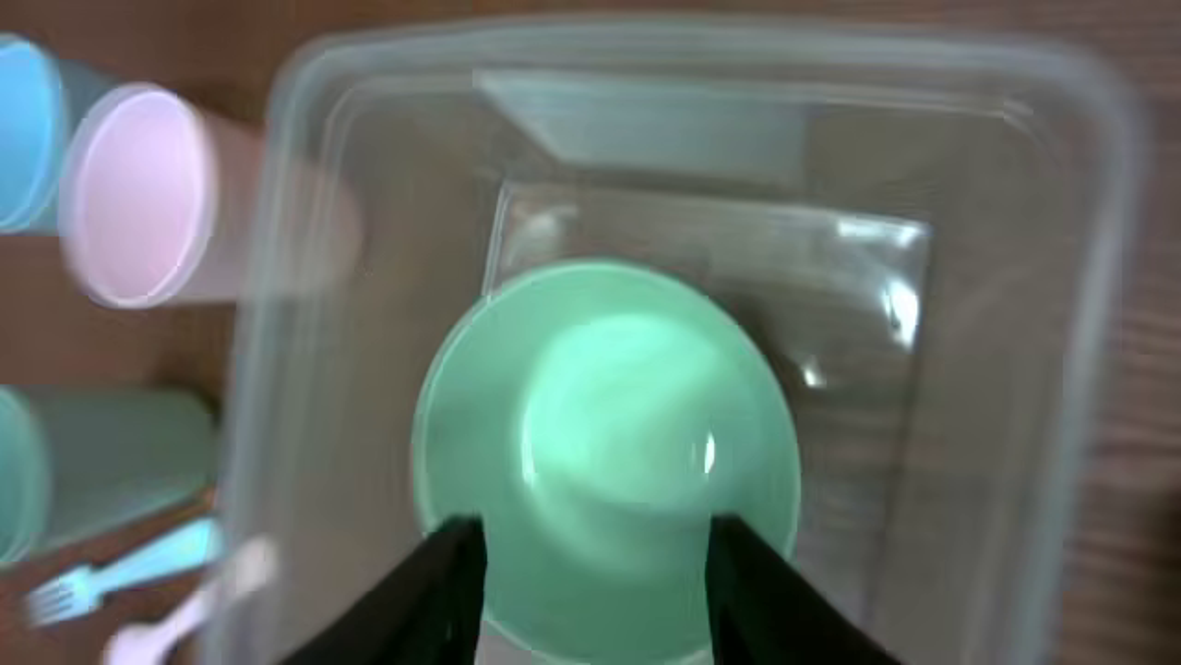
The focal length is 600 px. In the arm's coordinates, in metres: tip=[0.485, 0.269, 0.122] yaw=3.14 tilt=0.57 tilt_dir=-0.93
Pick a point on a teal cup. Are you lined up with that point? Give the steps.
Teal cup: at (50, 89)
Going straight down, the gripper lands at: (714, 435)
Offset right in the picture ≈ -0.234 m
Offset up in the picture ≈ 0.128 m
Picture right, in the arm's axes = (cos(yaw), sin(yaw)) = (cos(3.14), sin(3.14)) = (-1.000, 0.002)
Picture up, in the arm's axes = (-sin(yaw), cos(yaw)) = (-0.002, -1.000)
Move = offset right · picture right + offset up · picture up = -0.234 · (-1.000, 0.002) + 0.128 · (-0.002, -1.000) = (0.234, -0.128) m
Goal = tip + move = (0.485, 0.269) + (0.234, -0.128) = (0.719, 0.141) m
Distance to move = √(0.234² + (-0.128)²) = 0.267 m
Lined up (within 0.02 m)? 0.267 ≥ 0.02, so no
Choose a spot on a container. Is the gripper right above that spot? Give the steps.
Container: at (875, 178)
Going straight down, the gripper lands at: (714, 435)
Offset right in the picture ≈ 0.052 m
Offset up in the picture ≈ 0.083 m
Picture right, in the arm's axes = (cos(yaw), sin(yaw)) = (cos(3.14), sin(3.14)) = (-1.000, 0.002)
Picture up, in the arm's axes = (-sin(yaw), cos(yaw)) = (-0.002, -1.000)
Move = offset right · picture right + offset up · picture up = 0.052 · (-1.000, 0.002) + 0.083 · (-0.002, -1.000) = (-0.052, -0.083) m
Goal = tip + move = (0.485, 0.269) + (-0.052, -0.083) = (0.433, 0.186) m
Distance to move = √((-0.052)² + (-0.083)²) = 0.098 m
Lined up (within 0.02 m)? 0.098 ≥ 0.02, so no
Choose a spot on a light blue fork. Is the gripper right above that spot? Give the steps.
Light blue fork: at (187, 547)
Going straight down, the gripper lands at: (714, 435)
Offset right in the picture ≈ -0.266 m
Offset up in the picture ≈ -0.072 m
Picture right, in the arm's axes = (cos(yaw), sin(yaw)) = (cos(3.14), sin(3.14)) = (-1.000, 0.002)
Picture up, in the arm's axes = (-sin(yaw), cos(yaw)) = (-0.002, -1.000)
Move = offset right · picture right + offset up · picture up = -0.266 · (-1.000, 0.002) + (-0.072) · (-0.002, -1.000) = (0.266, 0.071) m
Goal = tip + move = (0.485, 0.269) + (0.266, 0.071) = (0.751, 0.340) m
Distance to move = √(0.266² + 0.071²) = 0.275 m
Lined up (within 0.02 m)? 0.275 ≥ 0.02, so no
